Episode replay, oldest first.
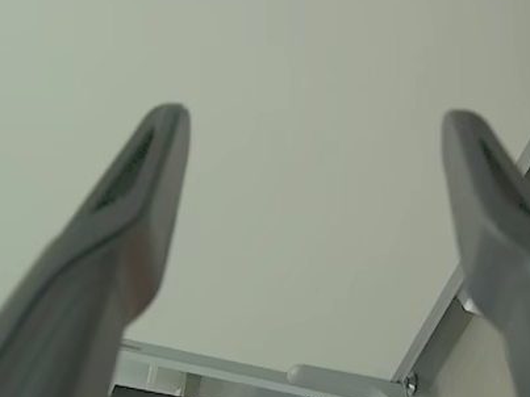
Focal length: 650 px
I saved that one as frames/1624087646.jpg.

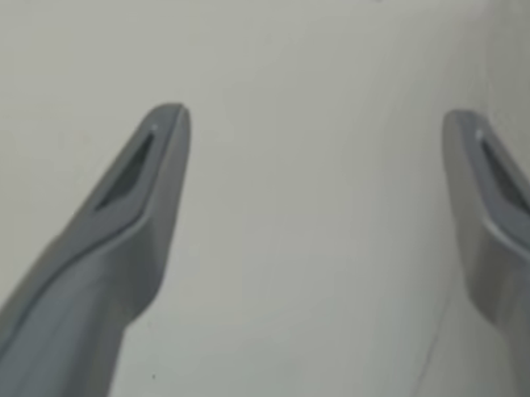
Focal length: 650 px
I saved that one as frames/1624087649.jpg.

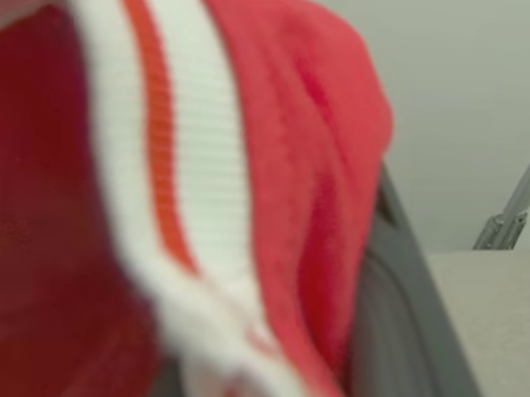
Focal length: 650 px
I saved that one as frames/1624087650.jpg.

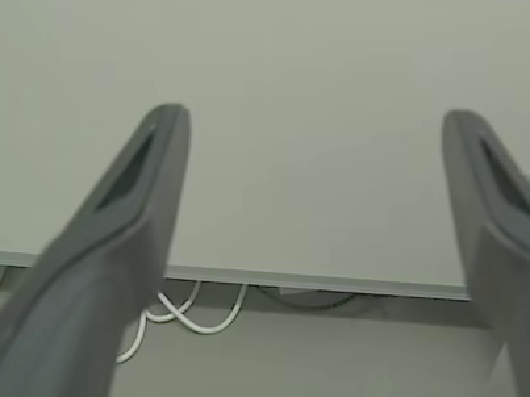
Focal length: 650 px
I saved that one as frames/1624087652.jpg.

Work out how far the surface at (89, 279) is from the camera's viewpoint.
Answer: around 7.9 cm
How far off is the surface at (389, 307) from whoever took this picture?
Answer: around 87.0 cm
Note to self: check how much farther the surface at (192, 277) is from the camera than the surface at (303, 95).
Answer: around 15.2 cm
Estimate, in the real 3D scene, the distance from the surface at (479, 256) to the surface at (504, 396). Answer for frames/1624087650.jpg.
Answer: around 21.8 cm
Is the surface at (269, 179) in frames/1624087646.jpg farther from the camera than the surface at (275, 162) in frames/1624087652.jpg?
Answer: yes
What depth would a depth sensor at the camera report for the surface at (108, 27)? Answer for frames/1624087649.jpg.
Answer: around 51.4 cm
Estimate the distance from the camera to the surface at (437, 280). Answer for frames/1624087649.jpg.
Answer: around 38.5 cm
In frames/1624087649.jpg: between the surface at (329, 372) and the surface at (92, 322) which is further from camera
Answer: the surface at (329, 372)
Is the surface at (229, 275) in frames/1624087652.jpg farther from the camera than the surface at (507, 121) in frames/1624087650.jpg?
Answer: no
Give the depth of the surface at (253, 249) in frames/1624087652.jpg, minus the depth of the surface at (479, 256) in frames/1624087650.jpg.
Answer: 17.8 cm
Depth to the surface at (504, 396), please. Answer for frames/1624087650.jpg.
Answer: around 42.3 cm
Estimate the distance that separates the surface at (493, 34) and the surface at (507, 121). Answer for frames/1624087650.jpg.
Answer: around 19.8 cm
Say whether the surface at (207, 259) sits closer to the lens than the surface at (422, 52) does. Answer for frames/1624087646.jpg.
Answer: no
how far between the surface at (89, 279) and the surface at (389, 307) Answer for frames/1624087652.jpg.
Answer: around 82.4 cm
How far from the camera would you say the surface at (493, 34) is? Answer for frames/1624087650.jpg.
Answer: around 86.1 cm
